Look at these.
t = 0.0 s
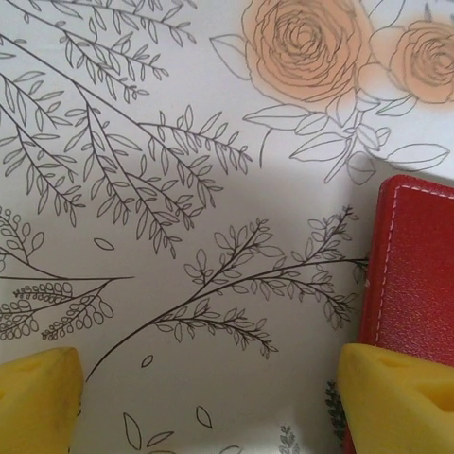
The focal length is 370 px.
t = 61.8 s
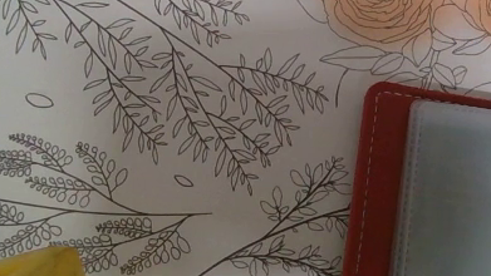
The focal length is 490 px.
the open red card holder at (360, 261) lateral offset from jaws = right: 1 centimetre
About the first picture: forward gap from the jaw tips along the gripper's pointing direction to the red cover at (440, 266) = 2 centimetres
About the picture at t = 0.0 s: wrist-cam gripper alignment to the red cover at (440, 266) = right: 6 centimetres, up: 2 centimetres
